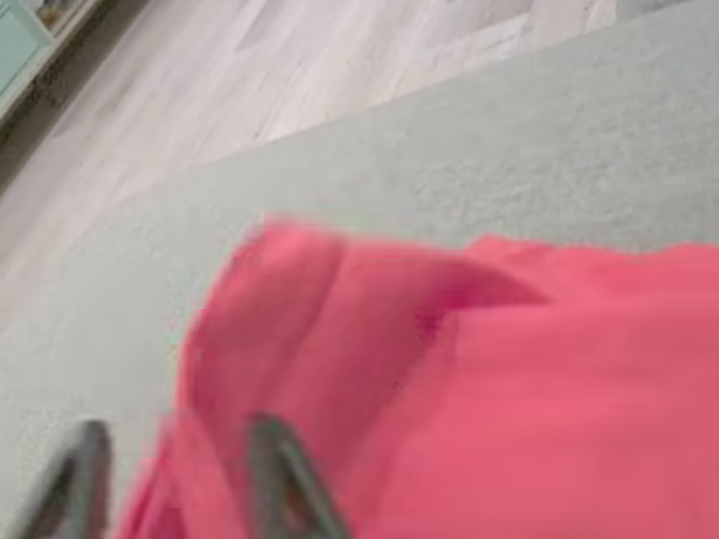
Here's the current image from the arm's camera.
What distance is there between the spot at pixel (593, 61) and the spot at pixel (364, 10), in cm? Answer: roughly 127.3 cm
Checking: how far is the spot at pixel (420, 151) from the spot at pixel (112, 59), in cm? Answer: roughly 226.9 cm
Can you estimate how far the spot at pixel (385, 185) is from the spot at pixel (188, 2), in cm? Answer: roughly 217.4 cm
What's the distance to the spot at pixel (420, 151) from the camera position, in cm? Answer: roughly 34.2 cm
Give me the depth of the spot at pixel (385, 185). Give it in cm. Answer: roughly 33.4 cm
